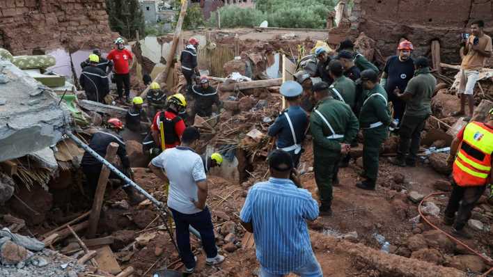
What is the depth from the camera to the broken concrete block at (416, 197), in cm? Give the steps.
Edge pixels: (407, 193), (421, 200)
True span across the line of sight ≈ 22.0 cm
Span in the image = sqrt((421 - 407)^2 + (200 - 193)^2) = 16 px
Focal length ≈ 390 px
Distance = focal length * true span / span in the image = 390 * 22.0 / 16 = 536.2 cm
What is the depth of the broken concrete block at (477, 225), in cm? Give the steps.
Edge pixels: (468, 222), (484, 227)
True span across the line of sight ≈ 21.6 cm
Span in the image = sqrt((484 - 468)^2 + (227 - 222)^2) = 17 px
Distance = focal length * true span / span in the image = 390 * 21.6 / 17 = 495.5 cm
